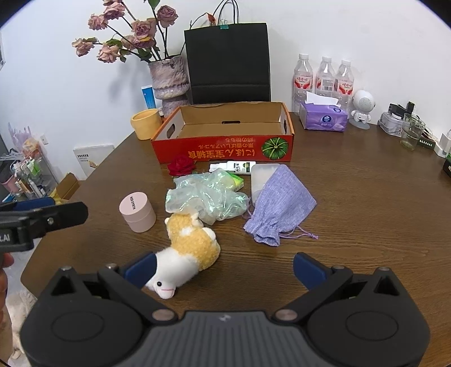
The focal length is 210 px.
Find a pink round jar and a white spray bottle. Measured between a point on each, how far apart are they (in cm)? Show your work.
Pink round jar: pixel (137, 208), depth: about 33.0 cm
White spray bottle: pixel (233, 166), depth: about 42.7 cm
Offset across the image: about 18.4 cm
Depth offset = 42.7 - 33.0 = 9.7 cm
Distance = sqrt(offset across the image^2 + depth offset^2) = sqrt(18.4^2 + 9.7^2) = 20.8 cm
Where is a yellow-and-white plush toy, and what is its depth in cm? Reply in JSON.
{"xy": [187, 254], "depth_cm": 26.0}
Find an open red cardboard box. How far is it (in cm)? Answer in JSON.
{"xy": [222, 151], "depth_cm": 46.4}
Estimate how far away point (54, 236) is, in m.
0.372
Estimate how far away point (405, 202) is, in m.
0.339
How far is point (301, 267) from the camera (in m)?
0.112
